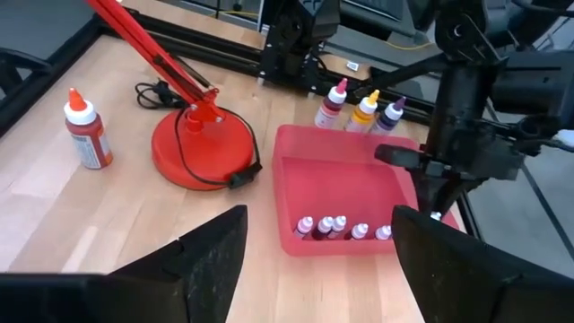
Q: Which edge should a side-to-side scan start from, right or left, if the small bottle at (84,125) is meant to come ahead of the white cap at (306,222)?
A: left
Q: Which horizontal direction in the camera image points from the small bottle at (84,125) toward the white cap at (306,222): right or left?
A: right
